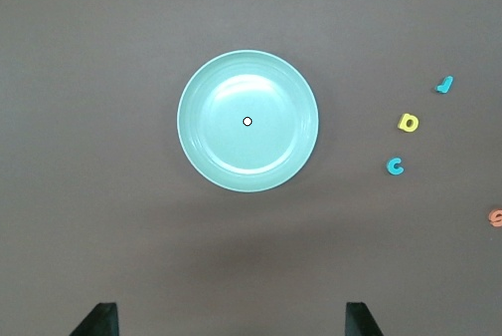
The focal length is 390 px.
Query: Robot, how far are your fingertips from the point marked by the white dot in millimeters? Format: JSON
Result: {"answer_mm": 413}
